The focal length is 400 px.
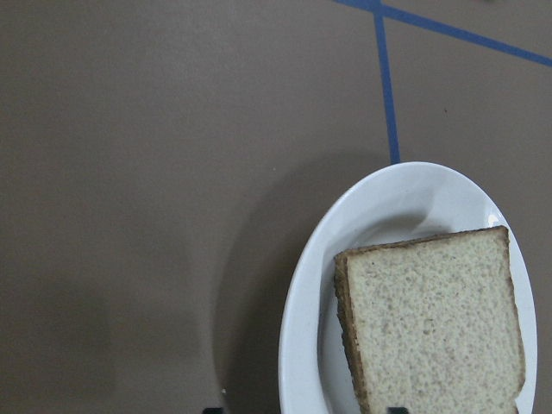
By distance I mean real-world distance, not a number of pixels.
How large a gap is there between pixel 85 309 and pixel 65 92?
0.311ft

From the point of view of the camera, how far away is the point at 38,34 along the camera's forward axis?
17.3 cm

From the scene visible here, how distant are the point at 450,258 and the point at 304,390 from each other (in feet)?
0.334

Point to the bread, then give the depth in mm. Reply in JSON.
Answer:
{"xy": [435, 319], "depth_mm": 207}

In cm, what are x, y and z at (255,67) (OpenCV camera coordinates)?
(-1.2, -8.1, 22.9)

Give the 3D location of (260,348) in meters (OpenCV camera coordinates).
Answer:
(-0.008, 0.073, 0.211)

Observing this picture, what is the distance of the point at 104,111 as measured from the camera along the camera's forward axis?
0.184 m

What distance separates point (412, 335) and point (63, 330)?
161 mm

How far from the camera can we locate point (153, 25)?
201 mm

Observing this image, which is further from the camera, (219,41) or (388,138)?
(388,138)

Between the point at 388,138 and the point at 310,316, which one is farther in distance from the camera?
the point at 388,138

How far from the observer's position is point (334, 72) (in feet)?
0.853

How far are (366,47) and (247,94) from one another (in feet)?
0.349

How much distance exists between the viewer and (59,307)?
166mm

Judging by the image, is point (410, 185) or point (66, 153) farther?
point (410, 185)

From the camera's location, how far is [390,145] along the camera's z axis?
0.280 m

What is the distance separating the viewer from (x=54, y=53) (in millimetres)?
176

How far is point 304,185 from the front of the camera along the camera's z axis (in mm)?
238
